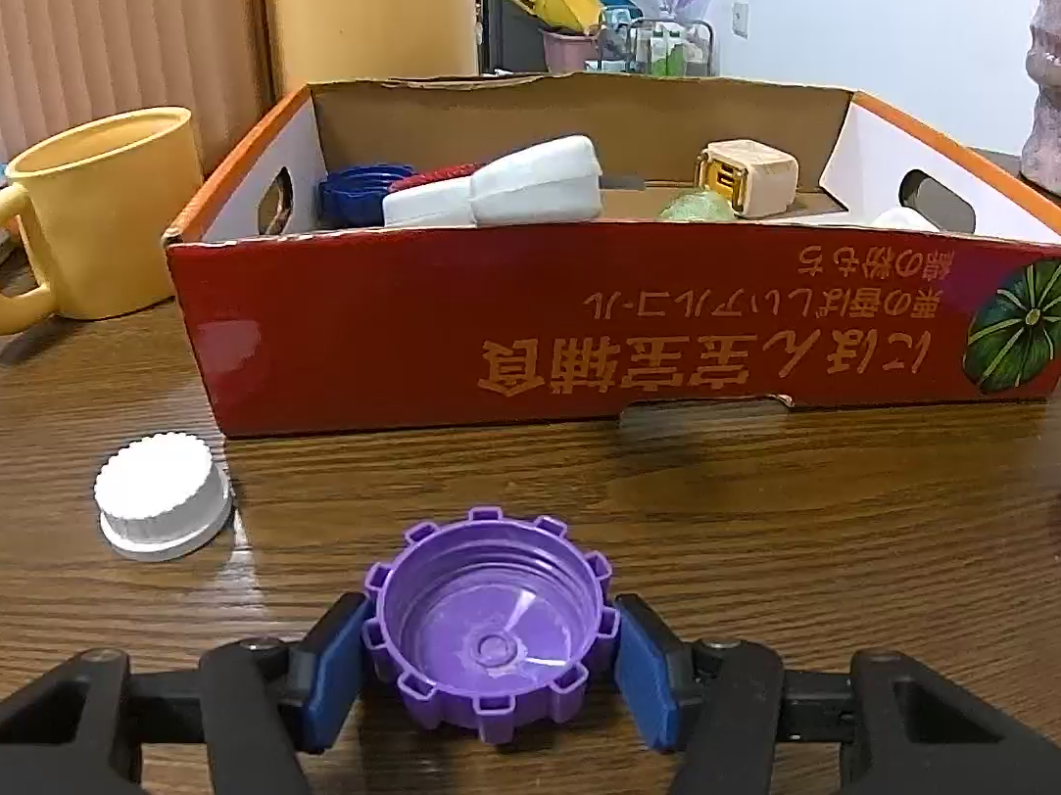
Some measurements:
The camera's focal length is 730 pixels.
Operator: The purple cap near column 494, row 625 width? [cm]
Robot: About 4.8 cm, judging by the image.
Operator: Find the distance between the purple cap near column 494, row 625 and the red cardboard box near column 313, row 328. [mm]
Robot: 101 mm
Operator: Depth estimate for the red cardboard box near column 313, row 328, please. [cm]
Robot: 20.3 cm, roughly.
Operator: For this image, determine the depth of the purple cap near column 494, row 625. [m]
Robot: It's 0.153 m away.
